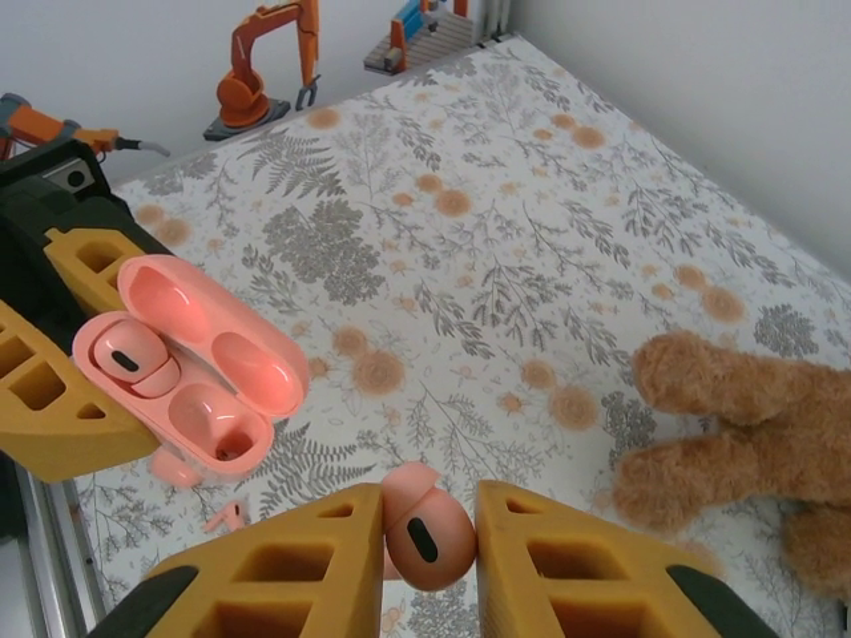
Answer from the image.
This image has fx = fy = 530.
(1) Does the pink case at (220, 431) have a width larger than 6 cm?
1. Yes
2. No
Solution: 2. No
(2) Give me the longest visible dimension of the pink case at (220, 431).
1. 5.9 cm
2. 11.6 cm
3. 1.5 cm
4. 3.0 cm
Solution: 1. 5.9 cm
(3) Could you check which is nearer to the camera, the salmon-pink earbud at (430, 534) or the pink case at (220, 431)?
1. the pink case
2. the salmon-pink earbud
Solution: 2. the salmon-pink earbud
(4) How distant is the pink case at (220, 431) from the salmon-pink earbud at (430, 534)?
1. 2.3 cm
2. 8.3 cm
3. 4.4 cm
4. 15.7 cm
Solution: 2. 8.3 cm
